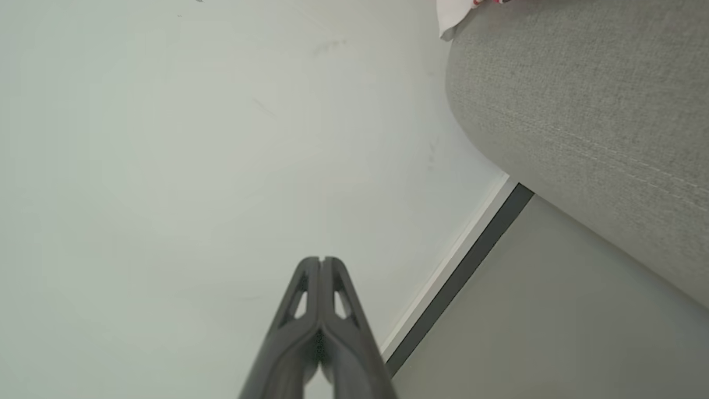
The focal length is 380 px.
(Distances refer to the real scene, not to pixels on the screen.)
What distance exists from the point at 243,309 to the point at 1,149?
17.19 inches

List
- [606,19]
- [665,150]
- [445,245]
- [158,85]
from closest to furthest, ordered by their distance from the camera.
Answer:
[665,150]
[606,19]
[158,85]
[445,245]

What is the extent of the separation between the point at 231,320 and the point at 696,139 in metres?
0.675

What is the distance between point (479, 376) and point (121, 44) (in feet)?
2.385

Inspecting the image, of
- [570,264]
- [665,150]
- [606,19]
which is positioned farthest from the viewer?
[570,264]

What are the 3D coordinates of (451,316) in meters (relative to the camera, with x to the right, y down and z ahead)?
(0.191, 0.231, 0.741)

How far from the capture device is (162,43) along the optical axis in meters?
0.485

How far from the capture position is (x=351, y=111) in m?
0.569

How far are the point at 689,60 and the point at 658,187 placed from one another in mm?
58

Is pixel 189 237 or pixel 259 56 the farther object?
pixel 189 237

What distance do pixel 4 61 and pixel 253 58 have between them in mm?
315

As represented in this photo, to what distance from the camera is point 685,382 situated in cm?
39.2

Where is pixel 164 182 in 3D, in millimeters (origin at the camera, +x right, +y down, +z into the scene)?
(-285, -26, 551)

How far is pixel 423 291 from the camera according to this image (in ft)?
2.396

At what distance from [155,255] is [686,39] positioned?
652 mm

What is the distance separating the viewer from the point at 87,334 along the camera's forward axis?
622mm

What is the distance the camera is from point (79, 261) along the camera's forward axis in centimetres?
56.8

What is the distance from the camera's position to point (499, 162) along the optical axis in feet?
1.282

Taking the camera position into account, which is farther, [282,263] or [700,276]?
[282,263]

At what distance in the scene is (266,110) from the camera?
0.544 m

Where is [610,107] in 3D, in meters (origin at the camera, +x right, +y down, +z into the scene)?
(0.139, -0.050, 0.218)

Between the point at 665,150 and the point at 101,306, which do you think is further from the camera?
the point at 101,306

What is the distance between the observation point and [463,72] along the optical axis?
38.4 cm
